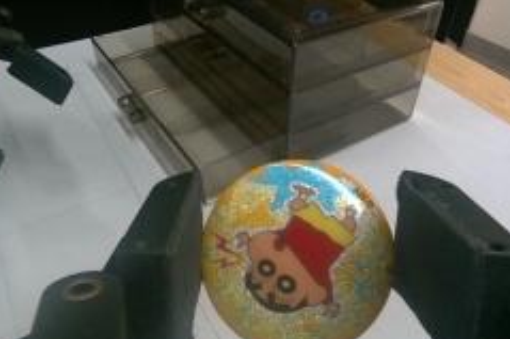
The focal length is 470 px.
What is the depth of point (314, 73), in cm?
29.3
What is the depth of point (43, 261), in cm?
28.2
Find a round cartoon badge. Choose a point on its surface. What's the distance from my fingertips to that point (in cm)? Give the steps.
Where the fingertips would meet: pixel (296, 209), depth ≈ 11.2 cm
Round cartoon badge: pixel (295, 231), depth ≈ 8.5 cm
Forward = object depth − fingertip depth = 8.5 − 11.2 = -2.7 cm
Right of the fingertips ≈ -0.2 cm
Down from the fingertips ≈ 0.2 cm
Distance = √(forward² + right² + down²) = √((-2.7)² + (-0.2)² + 0.2²) = 2.7 cm
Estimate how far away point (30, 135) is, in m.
0.371
